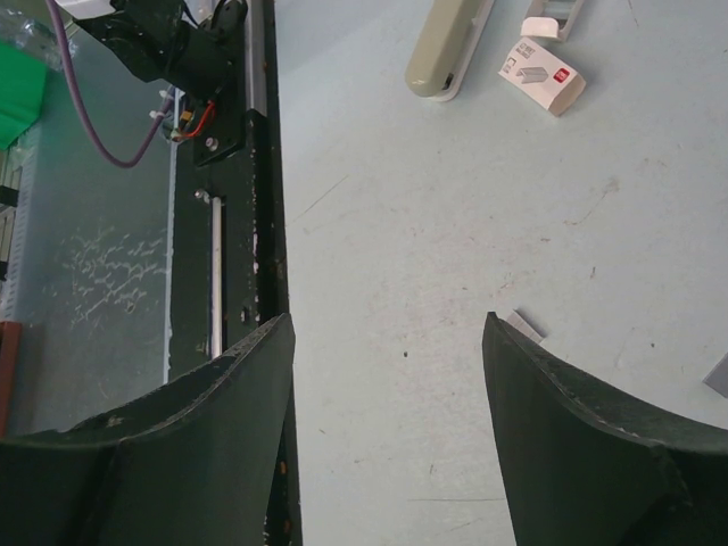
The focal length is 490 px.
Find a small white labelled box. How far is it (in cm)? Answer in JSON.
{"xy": [537, 73], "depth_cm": 32.7}
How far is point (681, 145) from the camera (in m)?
0.290
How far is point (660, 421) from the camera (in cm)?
7.5
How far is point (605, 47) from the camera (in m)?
0.329
